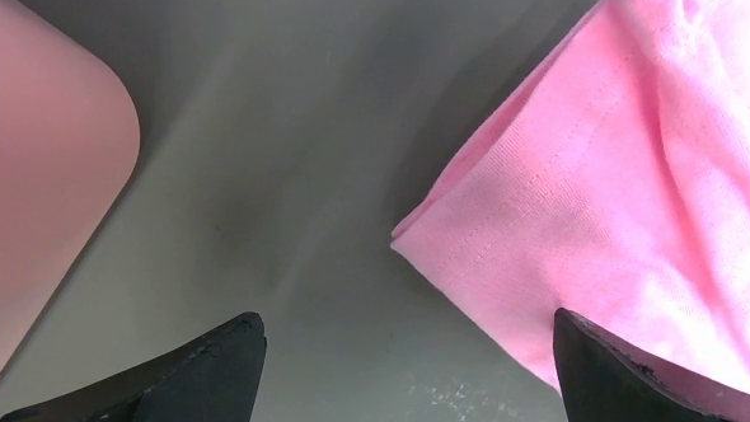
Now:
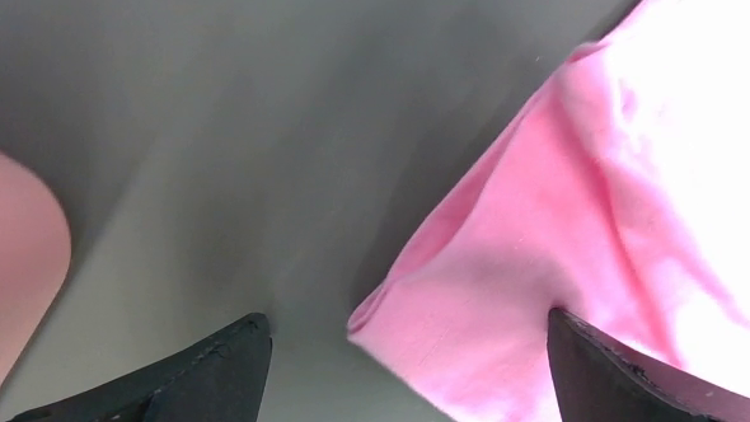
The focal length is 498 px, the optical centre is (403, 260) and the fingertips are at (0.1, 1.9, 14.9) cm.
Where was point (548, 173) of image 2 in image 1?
[600, 87]
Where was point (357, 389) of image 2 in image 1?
[397, 299]
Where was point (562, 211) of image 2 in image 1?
[605, 127]
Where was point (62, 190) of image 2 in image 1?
[135, 90]
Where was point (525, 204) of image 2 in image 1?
[568, 116]
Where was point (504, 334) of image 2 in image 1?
[537, 258]
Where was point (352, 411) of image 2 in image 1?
[391, 321]
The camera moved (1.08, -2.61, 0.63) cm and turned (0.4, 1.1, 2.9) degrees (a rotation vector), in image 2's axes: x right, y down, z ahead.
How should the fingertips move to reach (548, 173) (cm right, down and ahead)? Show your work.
In image 1: (600, 87)
Lens distortion: small
With the camera's turn undone = (600, 87) rotated by (-0.4, -1.1, -2.9) degrees = (580, 83)
Parallax in y = 83 - 173 = -90 px
Pixels from centre = 83 - 260 = -177 px
Depth = (focal length · move down - pixels from centre · move ahead) / parallax = (498 · (-2.61) - (-177) · 0.63) / (-90) = (-1299.78 - (-111.51)) / (-90) = -1188.27 / (-90) = 13.2 cm
Right of the camera = (x - centre x) · depth / focal length = (548 - 403) · 13.2 / 498 = 3.8 cm
Down from the camera = (y - centre y) · depth / focal length = (173 - 260) · 13.2 / 498 = -2.3 cm
From the fingertips = (right, down, depth) - fingertips = (3.8, -2.3, 13.2) - (0.1, 1.9, 14.9) = (3.7, -4.2, -1.7) cm
Between the fingers? no
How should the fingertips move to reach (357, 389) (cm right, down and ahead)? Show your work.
In image 1: (397, 299)
Lens distortion: small
With the camera's turn undone = (397, 299) rotated by (-0.4, -1.1, -2.9) degrees = (390, 303)
Parallax in y = 303 - 389 = -86 px
Pixels from centre = 303 - 260 = 43 px
Depth = (focal length · move down - pixels from centre · move ahead) / parallax = (498 · (-2.61) - 43 · 0.63) / (-86) = (-1299.78 - 27.09) / (-86) = -1326.87 / (-86) = 15.4 cm
Right of the camera = (x - centre x) · depth / focal length = (357 - 403) · 15.4 / 498 = -1.4 cm
Down from the camera = (y - centre y) · depth / focal length = (389 - 260) · 15.4 / 498 = 4.0 cm
From the fingertips = (right, down, depth) - fingertips = (-1.4, 4.0, 15.4) - (0.1, 1.9, 14.9) = (-1.5, 2.1, 0.5) cm
Between the fingers? maybe
